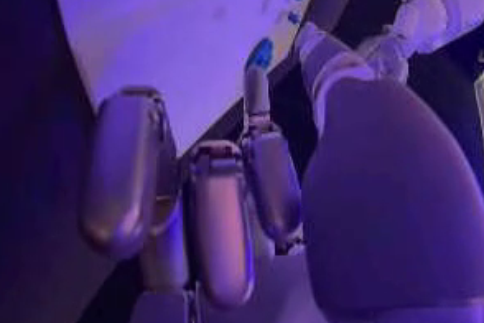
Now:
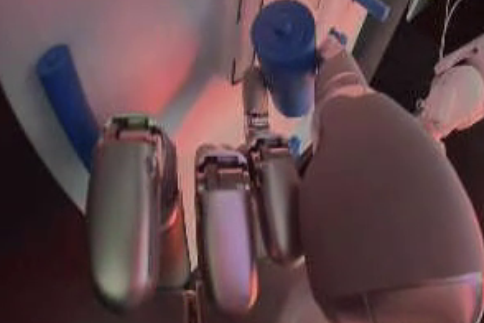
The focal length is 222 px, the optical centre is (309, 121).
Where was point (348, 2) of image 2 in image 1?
out of view
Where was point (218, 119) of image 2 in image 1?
out of view
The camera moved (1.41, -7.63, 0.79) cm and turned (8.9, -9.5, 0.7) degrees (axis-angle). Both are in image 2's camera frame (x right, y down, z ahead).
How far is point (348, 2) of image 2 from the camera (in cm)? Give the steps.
Same point in image 1: out of view, so can't triangulate
Depth: about 25.1 cm
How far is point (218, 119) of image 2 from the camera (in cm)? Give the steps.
Same point in image 1: out of view, so can't triangulate
Depth: about 16.9 cm
